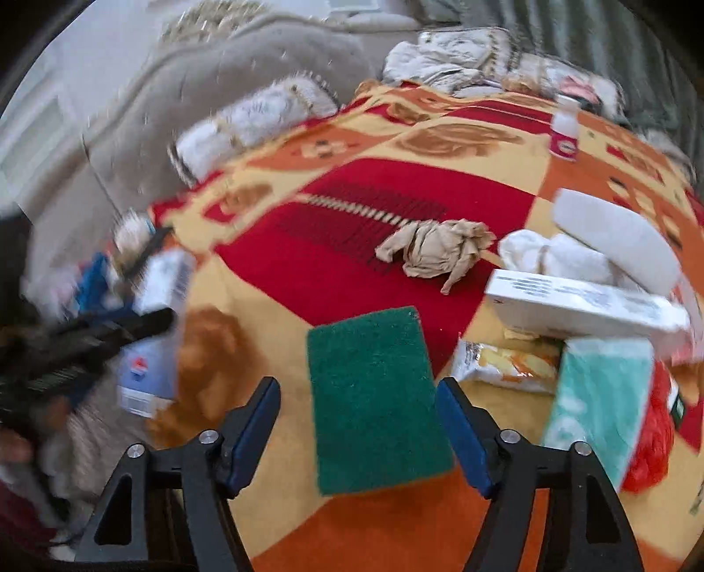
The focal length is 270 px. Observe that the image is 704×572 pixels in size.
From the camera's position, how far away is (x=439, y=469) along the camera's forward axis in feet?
0.333

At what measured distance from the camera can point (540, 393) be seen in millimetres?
128

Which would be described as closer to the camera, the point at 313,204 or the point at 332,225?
the point at 332,225

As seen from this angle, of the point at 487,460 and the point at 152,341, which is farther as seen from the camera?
the point at 152,341

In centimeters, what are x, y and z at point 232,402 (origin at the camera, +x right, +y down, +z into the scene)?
(-8.6, 6.3, 17.3)

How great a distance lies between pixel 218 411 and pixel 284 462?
0.067m

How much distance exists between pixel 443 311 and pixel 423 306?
15 mm

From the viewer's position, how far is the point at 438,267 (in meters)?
0.177

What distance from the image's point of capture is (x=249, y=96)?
703mm

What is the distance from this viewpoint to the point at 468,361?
0.137 meters

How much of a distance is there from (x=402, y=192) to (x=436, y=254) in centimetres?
13.2

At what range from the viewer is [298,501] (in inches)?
4.96

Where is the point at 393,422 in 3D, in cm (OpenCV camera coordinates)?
(1.8, 5.0, 11.7)

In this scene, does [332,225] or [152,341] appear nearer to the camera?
[152,341]

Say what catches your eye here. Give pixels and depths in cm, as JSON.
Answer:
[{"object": "green sponge", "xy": [374, 401], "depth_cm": 12.3}]

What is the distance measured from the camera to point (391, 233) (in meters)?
0.234

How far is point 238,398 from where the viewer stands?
173 mm

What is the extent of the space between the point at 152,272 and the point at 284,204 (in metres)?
0.199
